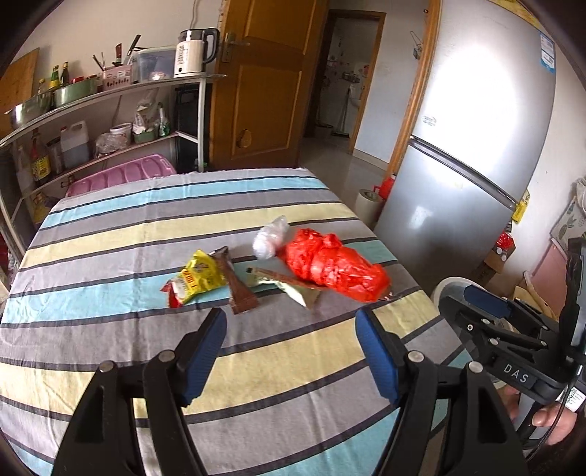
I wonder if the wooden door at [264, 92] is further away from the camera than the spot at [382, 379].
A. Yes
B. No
A
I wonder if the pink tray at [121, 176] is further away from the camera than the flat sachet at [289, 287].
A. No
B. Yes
B
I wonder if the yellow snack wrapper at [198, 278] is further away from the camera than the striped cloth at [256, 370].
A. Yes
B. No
A
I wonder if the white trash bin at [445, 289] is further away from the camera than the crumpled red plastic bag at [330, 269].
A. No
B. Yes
B
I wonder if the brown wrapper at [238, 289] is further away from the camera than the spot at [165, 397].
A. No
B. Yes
B
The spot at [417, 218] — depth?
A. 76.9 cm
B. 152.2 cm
A
